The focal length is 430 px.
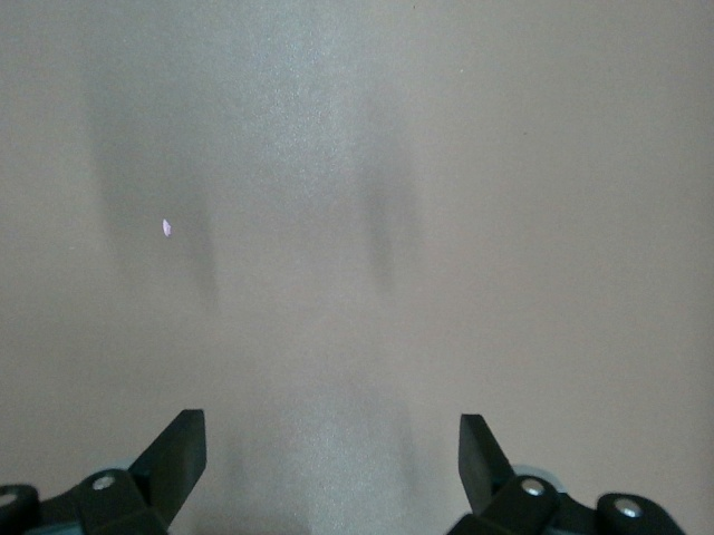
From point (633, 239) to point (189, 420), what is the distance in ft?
0.857

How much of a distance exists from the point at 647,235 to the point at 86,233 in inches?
12.49

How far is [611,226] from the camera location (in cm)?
25.8

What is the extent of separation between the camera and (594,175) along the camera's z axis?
0.255 metres

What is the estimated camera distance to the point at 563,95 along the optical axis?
251 millimetres

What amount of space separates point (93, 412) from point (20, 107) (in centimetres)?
15.6

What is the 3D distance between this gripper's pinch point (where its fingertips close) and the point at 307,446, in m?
0.082

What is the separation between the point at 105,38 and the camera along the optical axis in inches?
8.47

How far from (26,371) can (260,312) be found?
0.391ft

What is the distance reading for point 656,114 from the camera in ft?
0.852

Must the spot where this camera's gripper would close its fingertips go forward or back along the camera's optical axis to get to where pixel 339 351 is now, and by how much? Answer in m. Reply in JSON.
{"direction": "forward", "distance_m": 0.073}

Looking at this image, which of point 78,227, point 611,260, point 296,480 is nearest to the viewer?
point 78,227

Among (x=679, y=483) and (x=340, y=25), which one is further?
(x=679, y=483)

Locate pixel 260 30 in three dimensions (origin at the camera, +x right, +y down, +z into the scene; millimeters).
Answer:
(-53, -127, 226)

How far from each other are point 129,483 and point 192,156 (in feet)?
0.544

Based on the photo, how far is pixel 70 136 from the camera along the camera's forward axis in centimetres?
21.4

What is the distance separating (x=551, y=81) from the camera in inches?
9.82

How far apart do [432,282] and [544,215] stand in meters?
0.078

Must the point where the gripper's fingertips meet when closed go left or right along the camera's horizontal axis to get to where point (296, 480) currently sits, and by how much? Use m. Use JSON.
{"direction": "left", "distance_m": 0.025}

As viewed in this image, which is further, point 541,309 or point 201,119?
point 541,309

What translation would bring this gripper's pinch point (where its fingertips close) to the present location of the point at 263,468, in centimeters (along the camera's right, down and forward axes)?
(-4.2, 4.5, 7.0)

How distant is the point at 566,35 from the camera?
0.820ft

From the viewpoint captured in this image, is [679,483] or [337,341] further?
[679,483]

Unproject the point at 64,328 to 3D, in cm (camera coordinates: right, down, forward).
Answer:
(-15.0, 2.8, 21.7)

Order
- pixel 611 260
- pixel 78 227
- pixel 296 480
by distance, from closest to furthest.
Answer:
1. pixel 78 227
2. pixel 296 480
3. pixel 611 260

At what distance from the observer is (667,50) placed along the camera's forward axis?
0.851ft

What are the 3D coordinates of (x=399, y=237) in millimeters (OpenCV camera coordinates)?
(22, -19, 240)
